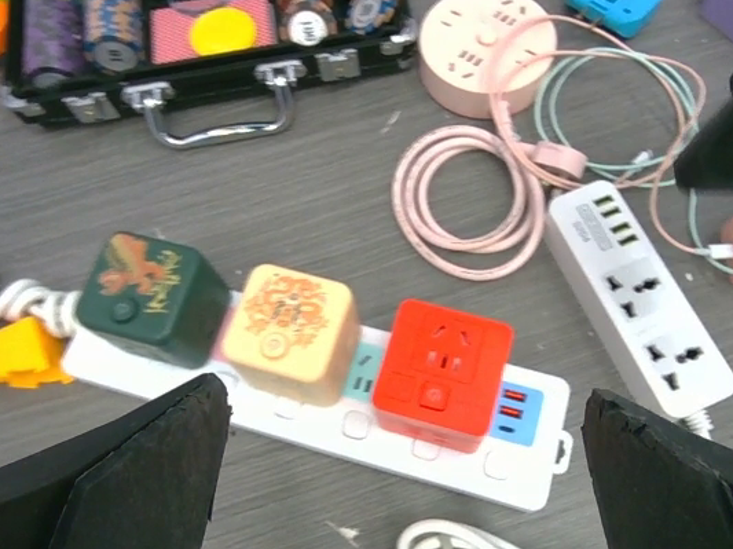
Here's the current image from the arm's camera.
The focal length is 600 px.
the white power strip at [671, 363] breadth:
0.056 m
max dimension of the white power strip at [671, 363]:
0.171 m
